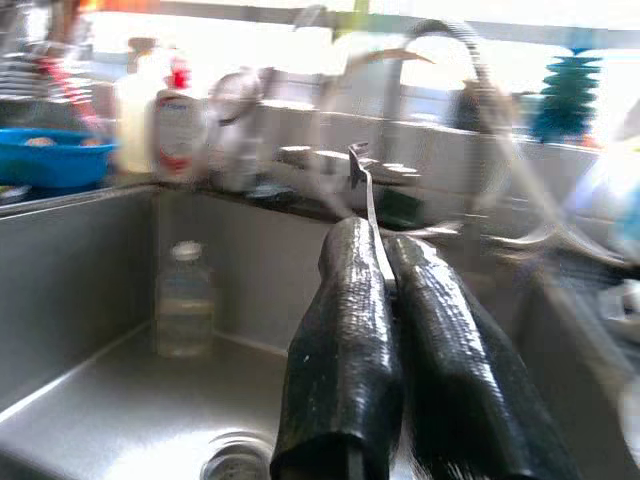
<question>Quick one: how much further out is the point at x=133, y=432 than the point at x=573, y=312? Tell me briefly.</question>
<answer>My estimate is 124 mm.</answer>
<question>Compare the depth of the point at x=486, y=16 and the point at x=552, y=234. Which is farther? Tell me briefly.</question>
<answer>the point at x=486, y=16</answer>
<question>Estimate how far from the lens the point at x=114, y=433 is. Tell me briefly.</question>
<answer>About 456 mm from the camera.</answer>
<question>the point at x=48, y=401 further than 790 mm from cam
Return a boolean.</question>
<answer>False</answer>
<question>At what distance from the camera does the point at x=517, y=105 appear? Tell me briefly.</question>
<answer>About 515 mm.</answer>
